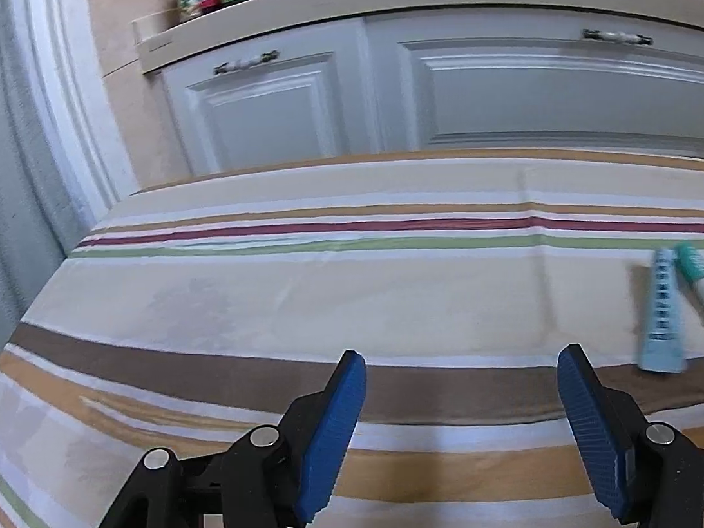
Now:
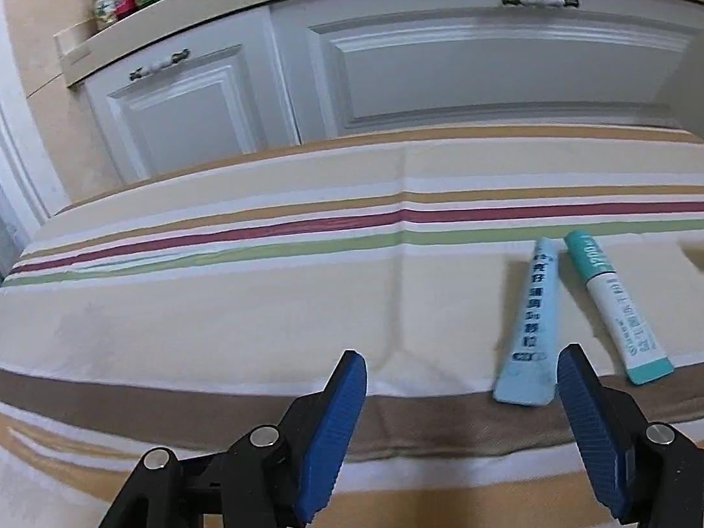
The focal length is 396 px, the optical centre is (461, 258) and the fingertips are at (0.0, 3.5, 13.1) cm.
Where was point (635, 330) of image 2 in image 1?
out of view
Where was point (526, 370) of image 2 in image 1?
[661, 346]
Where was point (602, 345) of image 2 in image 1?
out of view
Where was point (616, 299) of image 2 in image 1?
out of view
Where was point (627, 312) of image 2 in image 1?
out of view
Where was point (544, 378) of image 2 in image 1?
[676, 352]
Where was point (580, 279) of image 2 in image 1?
[687, 281]
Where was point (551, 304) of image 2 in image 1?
[676, 297]
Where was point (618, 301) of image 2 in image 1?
out of view
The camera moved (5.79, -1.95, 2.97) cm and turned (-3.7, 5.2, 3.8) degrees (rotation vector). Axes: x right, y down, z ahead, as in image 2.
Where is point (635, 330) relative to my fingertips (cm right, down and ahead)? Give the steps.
In image 1: out of view, so can't triangulate
Depth ≈ 16.7 cm
Right of the camera ≈ 8.0 cm
Down from the camera ≈ 3.3 cm
From the fingertips = (right, down, depth) − fingertips = (8.0, 3.3, 16.7) − (0.0, 3.5, 13.1) = (8.0, -0.2, 3.6) cm
Is that point where the fingertips would close? no
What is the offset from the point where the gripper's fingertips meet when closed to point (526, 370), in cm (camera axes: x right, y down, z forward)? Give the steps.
In image 1: (661, 346)
Lens distortion: too large to triangulate
Depth ≈ 15.4 cm
Right of the camera ≈ 2.6 cm
Down from the camera ≈ 4.5 cm
From the fingertips = (right, down, depth) − fingertips = (2.6, 4.5, 15.4) − (0.0, 3.5, 13.1) = (2.6, 1.0, 2.3) cm
Is that point where the fingertips would close? no
